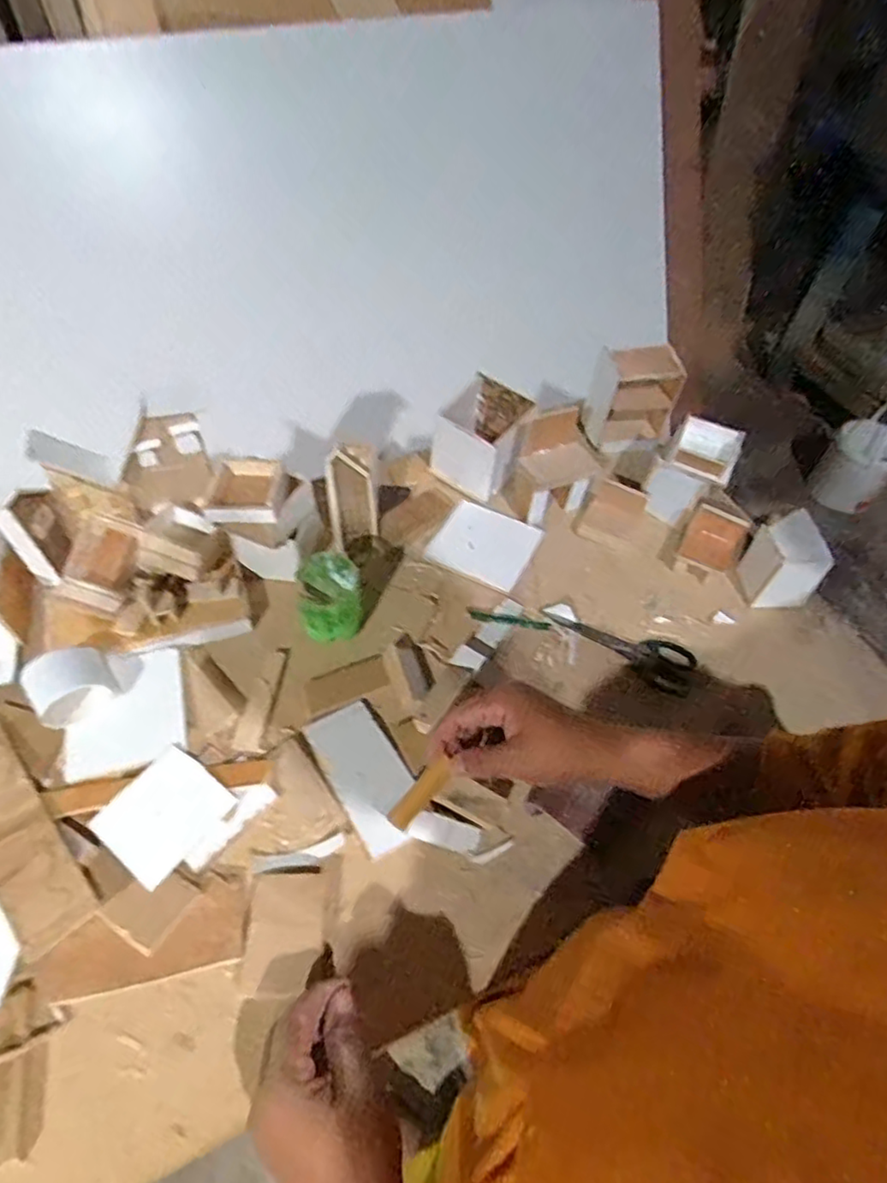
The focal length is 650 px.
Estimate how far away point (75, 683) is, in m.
0.520
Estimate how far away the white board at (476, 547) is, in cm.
69.1
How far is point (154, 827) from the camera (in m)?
0.491
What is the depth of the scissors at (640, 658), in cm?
62.8
